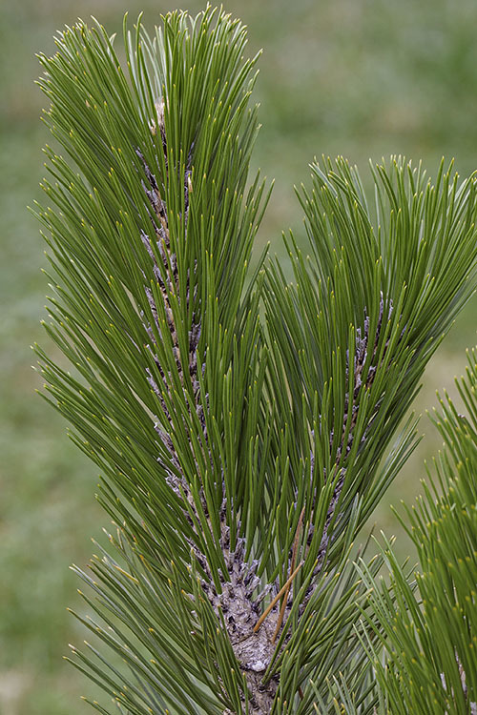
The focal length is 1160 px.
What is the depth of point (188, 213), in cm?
51.3
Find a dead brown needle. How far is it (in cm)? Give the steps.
Position in the image: (291, 570)
Opposite edges: (274, 642), (303, 506)
Apparent size = √((303 − 274)² + (642 − 506)²) = 139 px
True size ≈ 6.3 cm
Distance from the camera = focal length × true size / apparent size = 1160 × 6.3 / 139 = 52.6 cm
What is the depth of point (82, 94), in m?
0.532
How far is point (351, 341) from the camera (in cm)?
52.0
